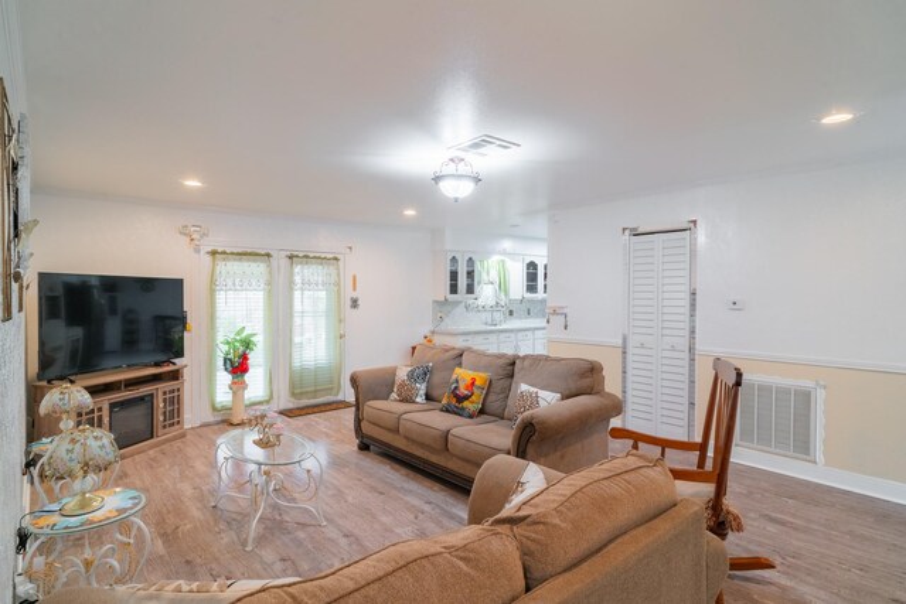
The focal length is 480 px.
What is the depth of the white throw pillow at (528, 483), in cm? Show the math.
Edge pixels: (535, 463), (507, 509)
Real size ≈ 18.3 cm
Size in pixels = √((535 − 507)² + (509 − 463)²) = 54 px
Depth = focal length × real size ÷ size in pixels = 480 × 18.3 ÷ 54 = 162.7 cm
